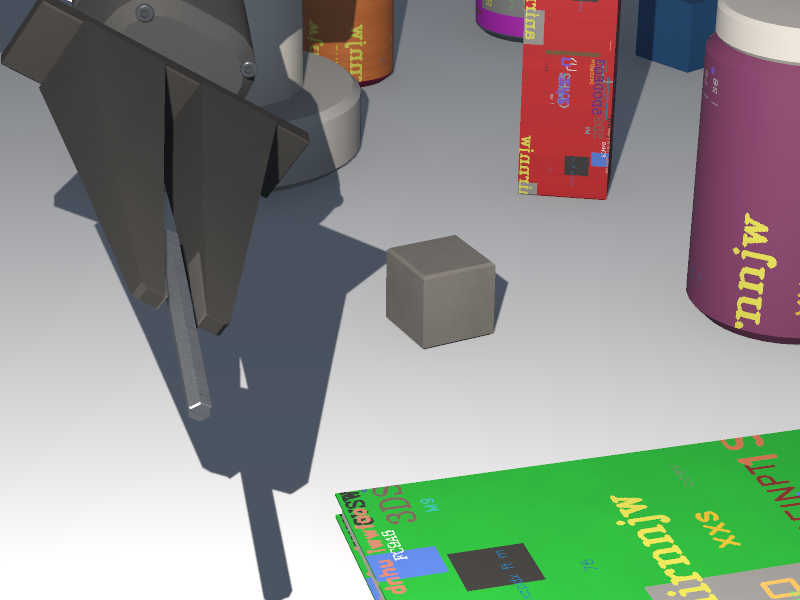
Straight-line distance, the surface at (429, 551) to the surface at (452, 183): 34.7 centimeters.
The depth at the cube at (440, 291) is 78.0 centimeters.
Going straight from the surface at (56, 219) to the cube at (440, 291) covers 22.2 centimeters.
The camera is separated from the surface at (346, 143) by 96.1 centimeters.
distance from the surface at (433, 246) to the surface at (346, 143) is roughly 17.4 centimeters
Comparing the surface at (56, 219) with the surface at (429, 551), the nearer to the camera is the surface at (429, 551).
